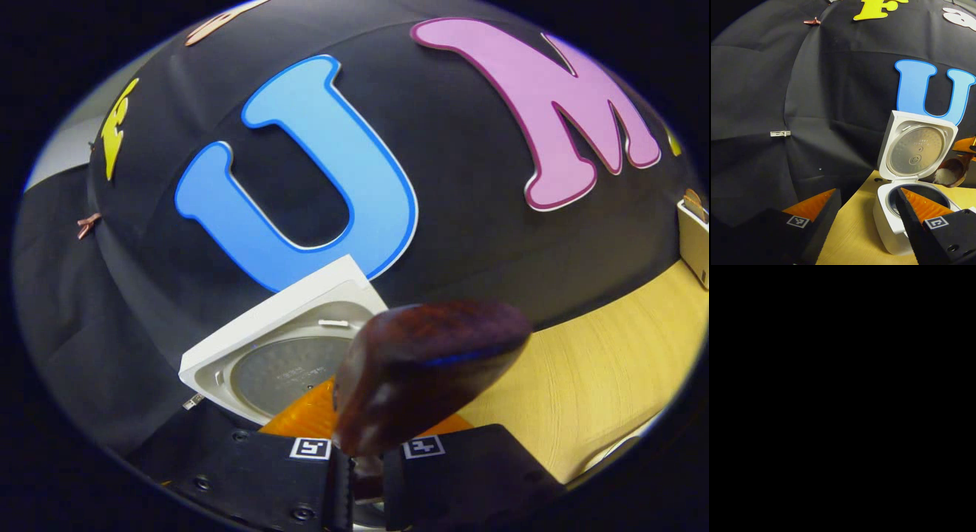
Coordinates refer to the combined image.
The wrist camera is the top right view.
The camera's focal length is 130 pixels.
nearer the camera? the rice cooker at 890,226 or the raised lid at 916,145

the rice cooker

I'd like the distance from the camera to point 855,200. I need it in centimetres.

45.4 cm

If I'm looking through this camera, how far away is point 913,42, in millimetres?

318 mm

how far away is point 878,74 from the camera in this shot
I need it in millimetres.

436 mm

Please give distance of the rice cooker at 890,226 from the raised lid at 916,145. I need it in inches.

9.7 in

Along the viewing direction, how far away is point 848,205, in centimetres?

42.5 cm

